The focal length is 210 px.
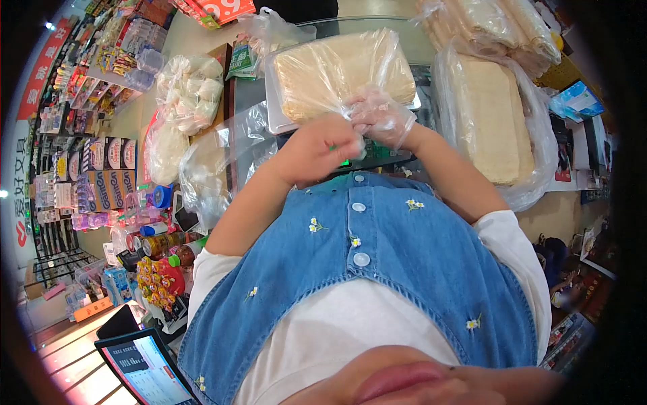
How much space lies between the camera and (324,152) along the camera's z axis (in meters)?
0.26

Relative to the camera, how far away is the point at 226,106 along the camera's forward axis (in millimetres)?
582

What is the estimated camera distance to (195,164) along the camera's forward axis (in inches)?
23.70

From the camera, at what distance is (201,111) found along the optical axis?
1.647 feet

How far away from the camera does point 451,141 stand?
1.298 ft

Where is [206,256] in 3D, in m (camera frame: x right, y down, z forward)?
(-0.172, 0.095, 0.299)

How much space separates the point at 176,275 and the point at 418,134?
2.165 feet

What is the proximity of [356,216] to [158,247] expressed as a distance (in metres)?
0.63

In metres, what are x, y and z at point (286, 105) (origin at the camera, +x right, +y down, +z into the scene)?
(-0.053, -0.191, 0.394)

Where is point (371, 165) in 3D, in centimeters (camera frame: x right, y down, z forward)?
(14.6, -8.1, 49.0)

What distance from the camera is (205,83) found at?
481 millimetres

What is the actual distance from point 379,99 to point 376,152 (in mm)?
173

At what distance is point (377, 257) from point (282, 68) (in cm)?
39.2

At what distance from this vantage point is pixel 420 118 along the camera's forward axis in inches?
21.20

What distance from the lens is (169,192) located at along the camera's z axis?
59.1 cm

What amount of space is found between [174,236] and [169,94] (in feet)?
1.58

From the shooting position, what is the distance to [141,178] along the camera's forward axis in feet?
2.33
